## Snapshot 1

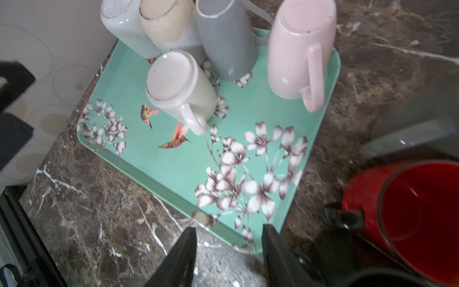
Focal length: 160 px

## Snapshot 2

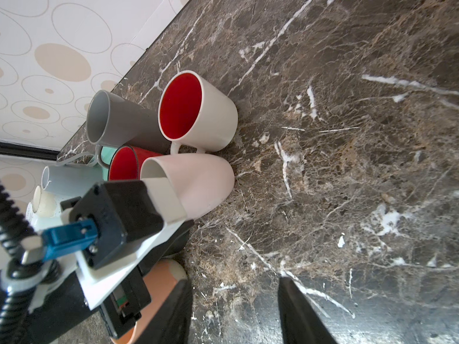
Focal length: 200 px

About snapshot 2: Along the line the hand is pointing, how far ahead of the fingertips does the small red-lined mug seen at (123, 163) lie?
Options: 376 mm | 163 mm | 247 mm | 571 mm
247 mm
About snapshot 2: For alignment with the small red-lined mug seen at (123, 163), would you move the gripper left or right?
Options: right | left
left
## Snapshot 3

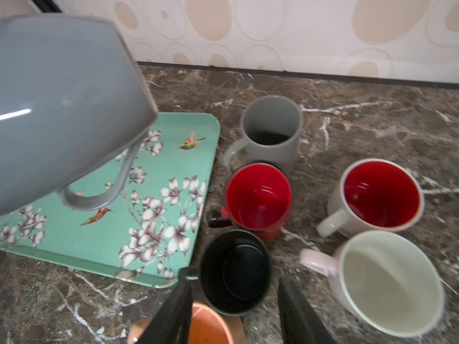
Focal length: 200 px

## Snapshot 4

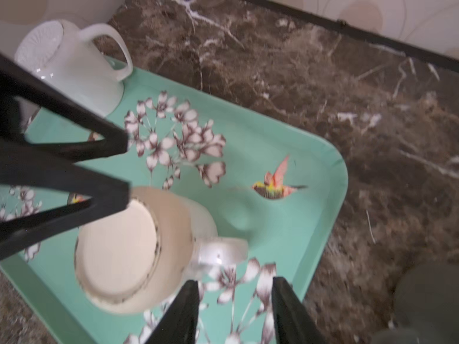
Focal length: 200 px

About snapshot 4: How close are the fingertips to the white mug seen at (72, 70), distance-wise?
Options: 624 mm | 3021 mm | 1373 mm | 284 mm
284 mm
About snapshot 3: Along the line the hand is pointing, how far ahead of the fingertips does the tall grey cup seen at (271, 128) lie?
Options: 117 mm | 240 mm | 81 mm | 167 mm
240 mm
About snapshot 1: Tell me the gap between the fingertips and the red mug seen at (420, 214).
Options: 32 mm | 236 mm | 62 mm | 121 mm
236 mm
